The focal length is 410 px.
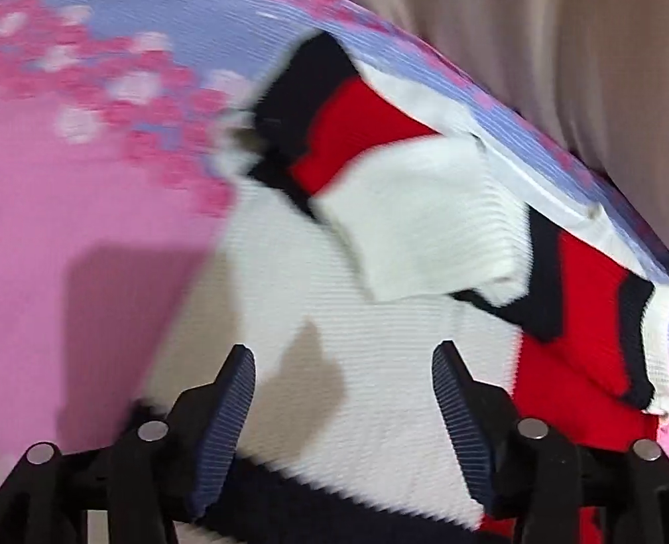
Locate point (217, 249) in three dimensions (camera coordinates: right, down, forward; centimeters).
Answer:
(-6.6, -1.2, 22.3)

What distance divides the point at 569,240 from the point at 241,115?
32.4cm

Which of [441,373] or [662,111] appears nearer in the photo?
[441,373]

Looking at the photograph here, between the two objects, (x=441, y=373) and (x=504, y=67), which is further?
(x=504, y=67)

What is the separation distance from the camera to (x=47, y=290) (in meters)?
0.176

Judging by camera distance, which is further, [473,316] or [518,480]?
[473,316]

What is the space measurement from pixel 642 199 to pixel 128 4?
0.664 meters

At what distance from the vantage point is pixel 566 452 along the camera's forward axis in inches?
2.63

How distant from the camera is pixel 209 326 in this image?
20.2 centimetres

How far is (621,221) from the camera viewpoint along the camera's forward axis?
0.486 metres

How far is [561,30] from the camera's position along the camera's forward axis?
0.341m

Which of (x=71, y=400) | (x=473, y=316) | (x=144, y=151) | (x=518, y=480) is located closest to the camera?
(x=518, y=480)

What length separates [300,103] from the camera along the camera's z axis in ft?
0.843

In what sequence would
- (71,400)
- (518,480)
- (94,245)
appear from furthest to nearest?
(94,245), (71,400), (518,480)

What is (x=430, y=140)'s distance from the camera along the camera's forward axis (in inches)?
11.14

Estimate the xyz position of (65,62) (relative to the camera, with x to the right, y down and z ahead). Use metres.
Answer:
(-0.216, -0.162, 0.240)

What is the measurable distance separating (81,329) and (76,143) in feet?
0.414

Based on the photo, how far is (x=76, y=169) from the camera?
211mm

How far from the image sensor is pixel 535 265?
321 millimetres

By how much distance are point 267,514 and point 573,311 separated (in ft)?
0.972

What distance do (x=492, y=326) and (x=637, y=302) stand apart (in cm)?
23.4

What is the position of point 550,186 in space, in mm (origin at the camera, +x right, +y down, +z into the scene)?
(237, -90, 394)

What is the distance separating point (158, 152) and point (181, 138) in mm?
21
